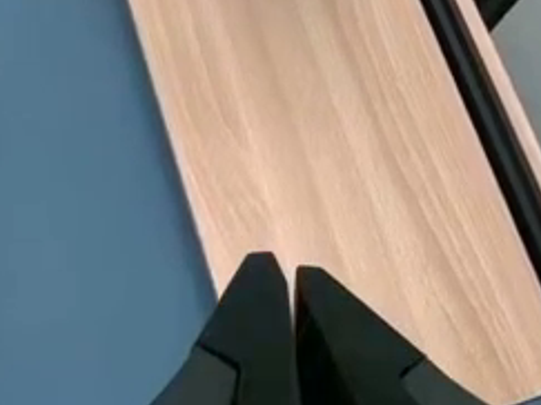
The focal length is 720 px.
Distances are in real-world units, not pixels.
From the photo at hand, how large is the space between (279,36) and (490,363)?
0.800 feet

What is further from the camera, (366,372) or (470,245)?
(470,245)

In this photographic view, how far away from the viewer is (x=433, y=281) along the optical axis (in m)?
0.44

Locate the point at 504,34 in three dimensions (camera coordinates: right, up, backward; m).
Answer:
(0.498, 0.361, -1.556)

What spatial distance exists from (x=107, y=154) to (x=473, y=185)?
240mm

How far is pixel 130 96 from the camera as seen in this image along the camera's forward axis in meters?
0.50

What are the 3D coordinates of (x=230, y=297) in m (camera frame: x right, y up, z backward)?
(-0.005, -0.012, -0.090)

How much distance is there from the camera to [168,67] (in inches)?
18.11

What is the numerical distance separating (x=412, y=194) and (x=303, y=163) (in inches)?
2.81

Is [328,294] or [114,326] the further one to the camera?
[114,326]

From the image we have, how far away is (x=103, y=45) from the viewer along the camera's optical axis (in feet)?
1.65

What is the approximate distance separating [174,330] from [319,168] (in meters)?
0.14

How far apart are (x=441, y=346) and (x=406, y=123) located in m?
0.14

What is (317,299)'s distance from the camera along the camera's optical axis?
0.09 meters

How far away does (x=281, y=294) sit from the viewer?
93 millimetres

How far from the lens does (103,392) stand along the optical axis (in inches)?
17.17

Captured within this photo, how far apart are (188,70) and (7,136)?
0.13m

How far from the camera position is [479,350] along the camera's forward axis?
43.5cm

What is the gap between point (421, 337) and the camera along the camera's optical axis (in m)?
0.43

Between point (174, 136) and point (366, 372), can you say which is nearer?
point (366, 372)

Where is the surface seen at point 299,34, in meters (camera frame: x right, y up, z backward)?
(0.019, 0.113, -0.482)
